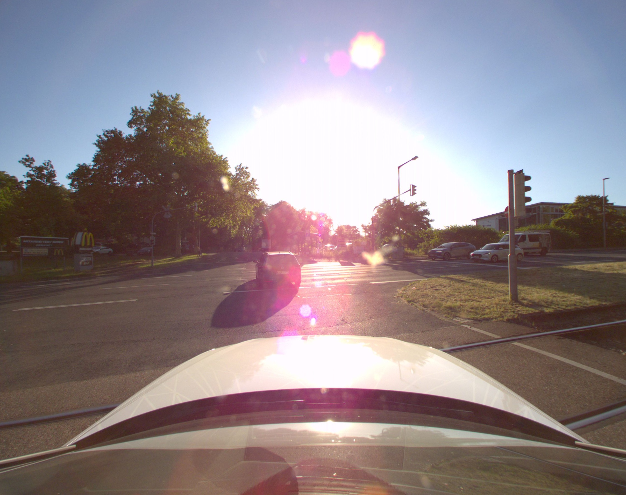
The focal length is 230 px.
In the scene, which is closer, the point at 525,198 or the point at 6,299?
the point at 525,198

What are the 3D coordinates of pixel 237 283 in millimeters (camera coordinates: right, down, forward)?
(-3893, 1809, 11359)

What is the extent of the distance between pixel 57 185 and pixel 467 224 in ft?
146

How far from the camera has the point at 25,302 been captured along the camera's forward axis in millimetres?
8819

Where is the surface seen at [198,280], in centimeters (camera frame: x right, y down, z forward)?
(-661, 192, 1307)

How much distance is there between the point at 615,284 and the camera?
758 cm

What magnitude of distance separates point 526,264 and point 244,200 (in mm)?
33385

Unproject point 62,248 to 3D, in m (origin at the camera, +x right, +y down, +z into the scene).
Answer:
(-21.39, 0.16, 19.66)

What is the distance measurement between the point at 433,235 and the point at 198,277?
28.8 metres

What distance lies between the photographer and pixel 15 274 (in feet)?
56.8

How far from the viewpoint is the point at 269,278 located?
8.80 m

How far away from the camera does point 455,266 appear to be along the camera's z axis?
1632 cm

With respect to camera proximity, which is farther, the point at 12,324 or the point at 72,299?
the point at 72,299

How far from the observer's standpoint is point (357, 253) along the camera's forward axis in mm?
26847

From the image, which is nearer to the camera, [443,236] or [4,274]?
[4,274]

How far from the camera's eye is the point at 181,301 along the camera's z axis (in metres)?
7.66

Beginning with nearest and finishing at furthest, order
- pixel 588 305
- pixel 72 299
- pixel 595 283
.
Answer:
1. pixel 588 305
2. pixel 595 283
3. pixel 72 299

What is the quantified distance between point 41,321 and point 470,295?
11402 millimetres

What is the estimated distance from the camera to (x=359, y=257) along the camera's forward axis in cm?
2839

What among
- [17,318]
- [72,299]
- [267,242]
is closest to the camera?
[17,318]

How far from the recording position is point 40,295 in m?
9.94

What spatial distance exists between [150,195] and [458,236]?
123 ft

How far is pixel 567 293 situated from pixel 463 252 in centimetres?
1681
